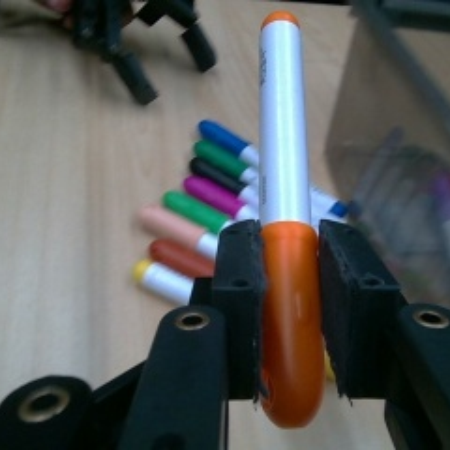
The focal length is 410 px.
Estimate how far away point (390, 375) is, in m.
0.07
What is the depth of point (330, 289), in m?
0.09
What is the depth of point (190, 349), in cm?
6.3
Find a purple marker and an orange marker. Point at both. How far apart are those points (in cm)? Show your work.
Purple marker: pixel (203, 190), depth ≈ 27.7 cm
Orange marker: pixel (291, 362), depth ≈ 9.0 cm
Difference in the image plane ≈ 6.9 cm
Depth difference = 27.7 − 9.0 = 18.7 cm
Straight-line distance = √(difference in the image plane² + depth difference²) = √(6.9² + 18.7²) = 19.9 cm
